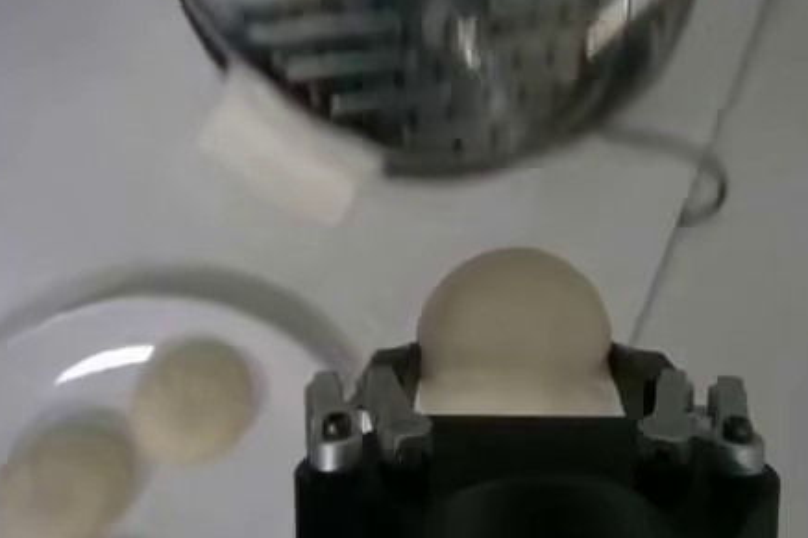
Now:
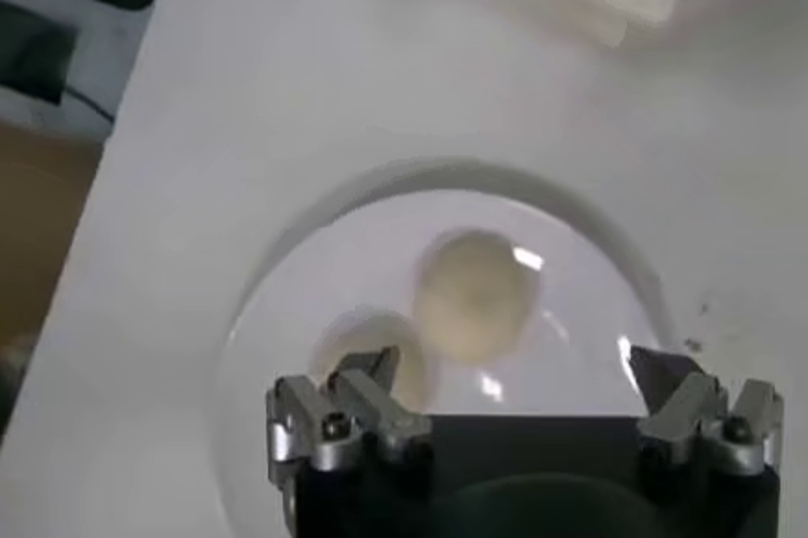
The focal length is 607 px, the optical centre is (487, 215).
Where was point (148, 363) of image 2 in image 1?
out of view
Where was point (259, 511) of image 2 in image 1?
out of view
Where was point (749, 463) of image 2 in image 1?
on the gripper
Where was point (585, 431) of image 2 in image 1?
on the gripper
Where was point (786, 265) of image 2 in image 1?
hidden
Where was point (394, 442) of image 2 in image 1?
on the gripper
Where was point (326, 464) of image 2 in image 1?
on the gripper
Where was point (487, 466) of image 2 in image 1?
on the gripper
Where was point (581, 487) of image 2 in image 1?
on the gripper
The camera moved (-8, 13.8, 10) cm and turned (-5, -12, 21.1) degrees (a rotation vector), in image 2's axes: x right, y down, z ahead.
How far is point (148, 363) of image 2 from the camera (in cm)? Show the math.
Match in image 1: out of view, so can't triangulate
Depth by eye ≈ 38.3 cm
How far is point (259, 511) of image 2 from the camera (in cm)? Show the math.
Match in image 1: out of view, so can't triangulate
Depth by eye ≈ 38.4 cm
